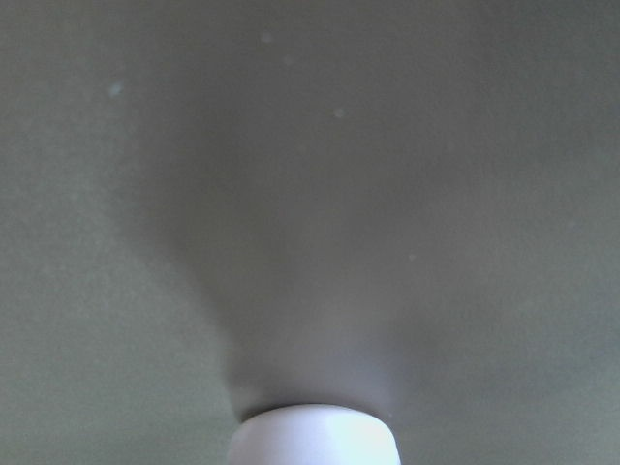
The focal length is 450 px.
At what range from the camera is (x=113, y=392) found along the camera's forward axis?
0.14 meters

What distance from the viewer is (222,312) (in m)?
0.11

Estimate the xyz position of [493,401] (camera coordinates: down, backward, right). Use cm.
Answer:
(5.5, -14.8, 6.0)

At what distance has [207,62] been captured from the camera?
0.06m

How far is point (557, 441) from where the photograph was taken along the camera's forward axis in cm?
17.9

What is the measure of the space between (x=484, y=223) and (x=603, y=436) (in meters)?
0.15

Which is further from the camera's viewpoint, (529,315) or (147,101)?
(529,315)

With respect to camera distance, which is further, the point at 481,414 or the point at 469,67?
the point at 481,414

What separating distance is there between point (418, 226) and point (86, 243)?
64 millimetres

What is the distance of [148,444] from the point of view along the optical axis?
179mm

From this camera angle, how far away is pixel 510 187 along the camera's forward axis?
78 millimetres

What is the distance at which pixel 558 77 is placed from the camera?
0.206 feet

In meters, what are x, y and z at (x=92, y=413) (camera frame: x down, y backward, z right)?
(0.061, -0.154, -0.075)

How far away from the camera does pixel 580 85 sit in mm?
64

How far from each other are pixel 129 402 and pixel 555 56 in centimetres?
14.9

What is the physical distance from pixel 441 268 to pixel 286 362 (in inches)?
2.16

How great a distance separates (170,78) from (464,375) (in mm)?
115

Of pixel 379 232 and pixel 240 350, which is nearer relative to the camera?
pixel 379 232

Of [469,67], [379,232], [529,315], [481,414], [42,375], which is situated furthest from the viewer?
[481,414]

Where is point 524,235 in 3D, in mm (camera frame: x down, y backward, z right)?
(0, -87, 41)

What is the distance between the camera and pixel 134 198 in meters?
0.08

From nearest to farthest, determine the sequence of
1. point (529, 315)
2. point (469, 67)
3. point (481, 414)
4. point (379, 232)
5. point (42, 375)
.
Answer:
point (469, 67), point (379, 232), point (529, 315), point (42, 375), point (481, 414)

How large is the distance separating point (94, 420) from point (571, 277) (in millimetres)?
158
